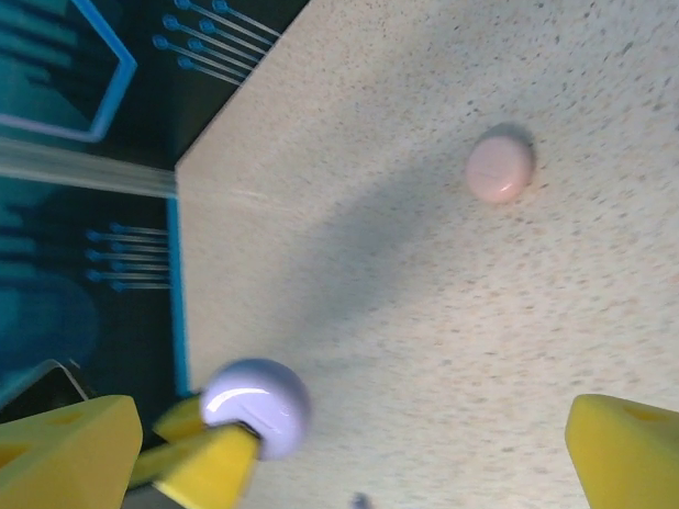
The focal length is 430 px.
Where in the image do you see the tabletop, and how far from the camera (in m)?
(454,319), 0.337 m

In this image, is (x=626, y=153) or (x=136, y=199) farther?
(x=136, y=199)

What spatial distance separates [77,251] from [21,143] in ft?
0.647

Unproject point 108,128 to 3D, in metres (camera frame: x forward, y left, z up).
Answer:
(0.713, 0.382, 0.208)

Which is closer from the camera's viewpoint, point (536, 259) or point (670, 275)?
point (670, 275)

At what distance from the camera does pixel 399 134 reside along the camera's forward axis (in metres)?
0.396

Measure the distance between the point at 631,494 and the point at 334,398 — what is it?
1.259ft

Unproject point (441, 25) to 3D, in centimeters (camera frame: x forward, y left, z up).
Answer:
(36.8, -8.8, 19.7)

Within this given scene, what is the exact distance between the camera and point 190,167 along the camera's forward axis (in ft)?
2.558

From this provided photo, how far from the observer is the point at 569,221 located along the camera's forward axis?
0.904 feet

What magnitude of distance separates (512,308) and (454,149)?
0.136 m

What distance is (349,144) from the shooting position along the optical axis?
0.448 m

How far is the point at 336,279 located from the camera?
0.448 meters

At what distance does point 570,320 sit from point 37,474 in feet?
0.925

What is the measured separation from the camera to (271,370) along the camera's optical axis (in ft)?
0.617

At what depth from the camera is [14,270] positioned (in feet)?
2.248

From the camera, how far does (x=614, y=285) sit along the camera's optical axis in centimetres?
25.3

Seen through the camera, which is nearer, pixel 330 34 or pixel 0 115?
pixel 330 34
